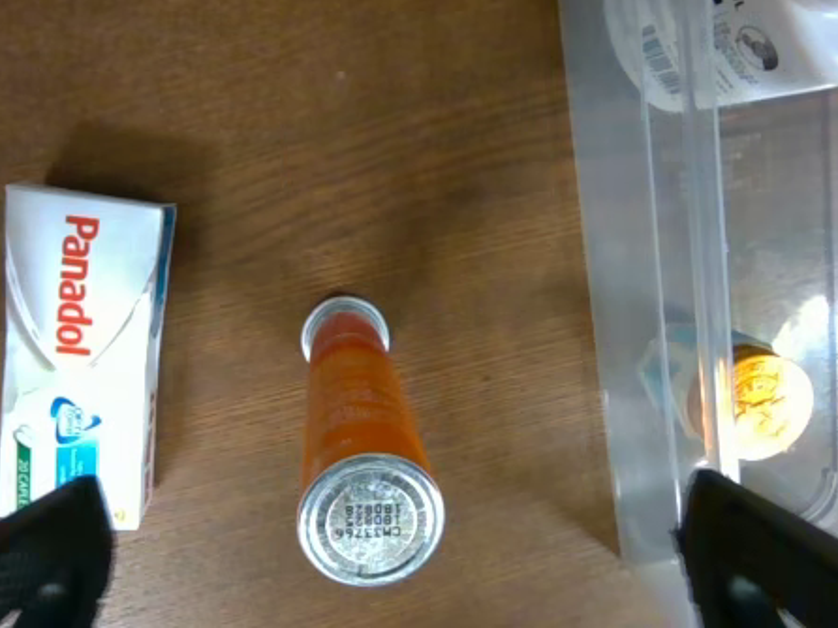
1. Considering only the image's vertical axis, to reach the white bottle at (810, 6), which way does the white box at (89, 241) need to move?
up
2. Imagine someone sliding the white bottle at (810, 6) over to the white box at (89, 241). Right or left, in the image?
left
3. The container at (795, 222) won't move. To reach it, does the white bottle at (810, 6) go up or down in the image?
down
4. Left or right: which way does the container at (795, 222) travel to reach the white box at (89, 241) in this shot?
left
